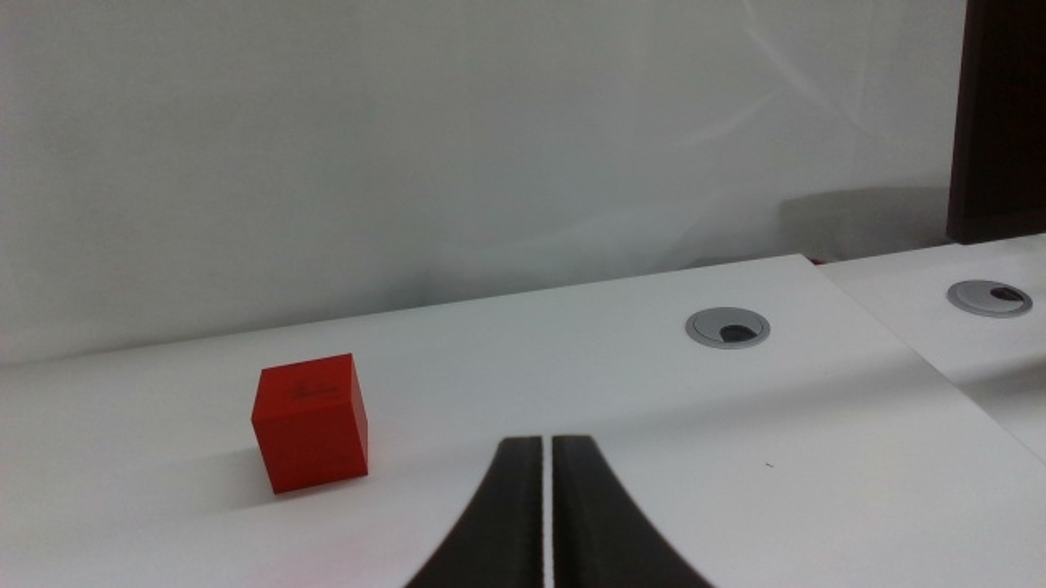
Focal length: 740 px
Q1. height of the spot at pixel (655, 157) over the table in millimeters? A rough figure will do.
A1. 92

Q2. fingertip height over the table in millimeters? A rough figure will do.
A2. 180

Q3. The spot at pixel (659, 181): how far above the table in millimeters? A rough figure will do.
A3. 71

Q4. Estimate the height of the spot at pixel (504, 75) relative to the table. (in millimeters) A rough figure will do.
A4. 168

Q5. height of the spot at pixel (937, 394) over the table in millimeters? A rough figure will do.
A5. 0

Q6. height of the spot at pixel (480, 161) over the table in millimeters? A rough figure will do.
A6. 107

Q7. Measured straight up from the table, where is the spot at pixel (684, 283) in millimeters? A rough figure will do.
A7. 0

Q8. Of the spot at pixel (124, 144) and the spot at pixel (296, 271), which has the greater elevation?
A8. spot at pixel (124, 144)

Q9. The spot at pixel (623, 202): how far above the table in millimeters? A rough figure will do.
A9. 58

